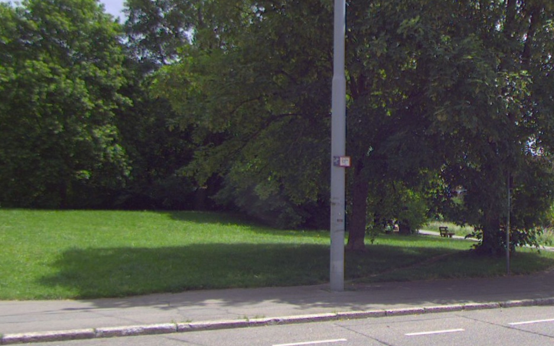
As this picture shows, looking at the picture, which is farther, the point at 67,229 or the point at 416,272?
the point at 67,229

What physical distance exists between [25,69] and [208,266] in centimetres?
2624

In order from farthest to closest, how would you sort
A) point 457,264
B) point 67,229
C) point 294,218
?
point 294,218 → point 67,229 → point 457,264

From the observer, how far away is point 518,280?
43.2 ft

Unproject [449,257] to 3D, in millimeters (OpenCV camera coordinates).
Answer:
(5290, 2461, 17205)

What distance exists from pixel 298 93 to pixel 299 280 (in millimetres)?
4927

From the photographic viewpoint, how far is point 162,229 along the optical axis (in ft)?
86.0

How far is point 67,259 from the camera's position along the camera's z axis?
1556 cm

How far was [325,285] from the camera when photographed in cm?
1193

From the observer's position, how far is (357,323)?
8.55m

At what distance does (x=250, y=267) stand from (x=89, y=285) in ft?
12.6

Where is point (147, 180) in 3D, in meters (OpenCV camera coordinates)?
(-10.00, 0.71, 48.71)

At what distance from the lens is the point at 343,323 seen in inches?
336

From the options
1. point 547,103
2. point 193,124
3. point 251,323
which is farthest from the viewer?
point 193,124

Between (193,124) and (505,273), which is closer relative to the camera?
(505,273)

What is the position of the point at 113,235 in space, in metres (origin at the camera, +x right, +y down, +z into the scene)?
(-5.70, 2.19, 21.89)

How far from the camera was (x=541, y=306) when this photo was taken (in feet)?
32.6

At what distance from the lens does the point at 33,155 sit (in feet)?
119

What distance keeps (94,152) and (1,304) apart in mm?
28160

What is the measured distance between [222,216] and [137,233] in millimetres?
11997

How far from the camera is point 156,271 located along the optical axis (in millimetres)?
13585

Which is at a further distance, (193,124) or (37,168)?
(37,168)

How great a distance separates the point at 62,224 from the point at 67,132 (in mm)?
9875
